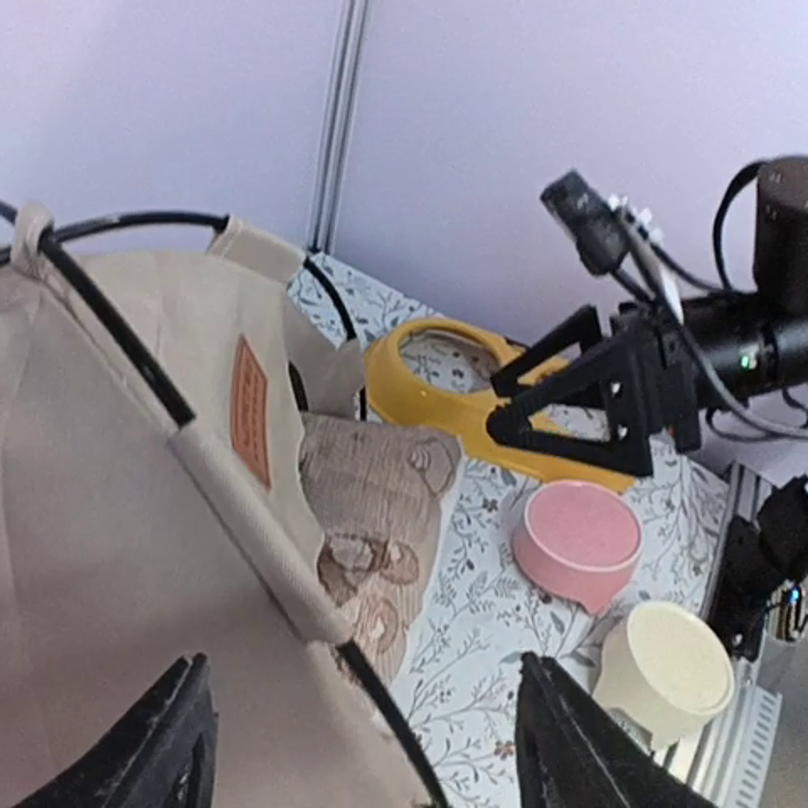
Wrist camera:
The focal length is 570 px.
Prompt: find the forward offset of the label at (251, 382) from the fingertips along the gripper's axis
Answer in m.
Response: 0.151 m

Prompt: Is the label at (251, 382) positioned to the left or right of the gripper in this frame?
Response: left

